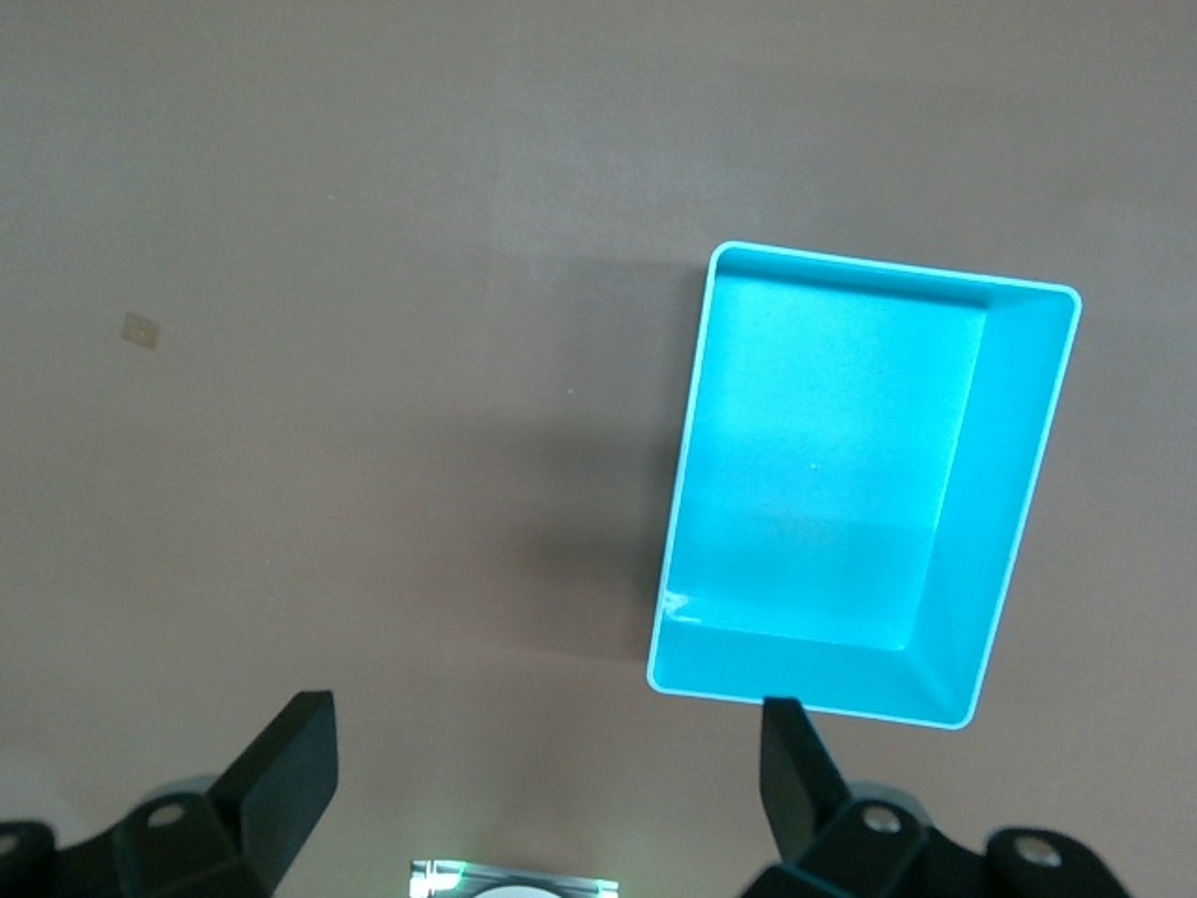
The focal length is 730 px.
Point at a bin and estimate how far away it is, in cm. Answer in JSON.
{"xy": [853, 507], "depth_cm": 59.8}
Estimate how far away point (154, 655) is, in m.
0.645
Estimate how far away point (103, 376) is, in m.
0.591
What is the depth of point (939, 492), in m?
0.594
